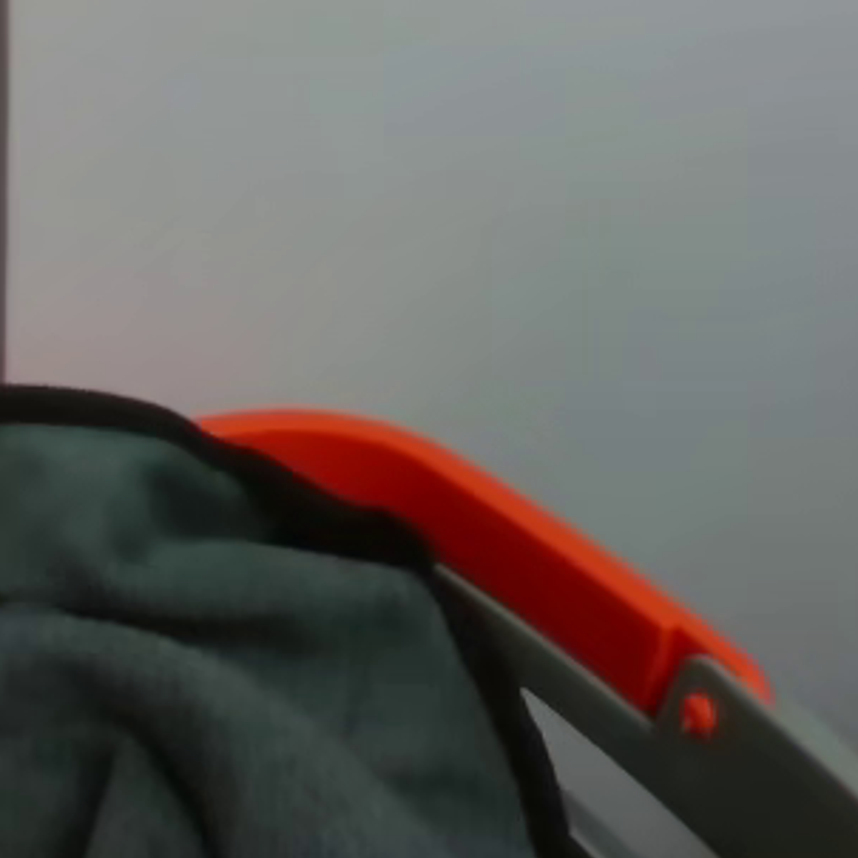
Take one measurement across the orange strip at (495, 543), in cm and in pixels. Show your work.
Actual size ≈ 2.4 cm
Opposite edges: (472, 581), (525, 497)
Apparent size = sqrt((525 - 472)^2 + (581 - 497)^2) = 99 px
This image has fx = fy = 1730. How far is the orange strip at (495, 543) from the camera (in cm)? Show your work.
Distance from the camera = focal length * actual size / apparent size = 1730 * 2.4 / 99 = 41.9 cm
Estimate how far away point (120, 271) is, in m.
0.395
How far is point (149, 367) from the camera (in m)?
0.411
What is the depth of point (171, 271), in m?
0.402
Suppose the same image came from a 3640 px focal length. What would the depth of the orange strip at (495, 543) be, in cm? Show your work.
Distance from the camera = focal length * actual size / apparent size = 3640 * 2.4 / 99 = 88.2 cm
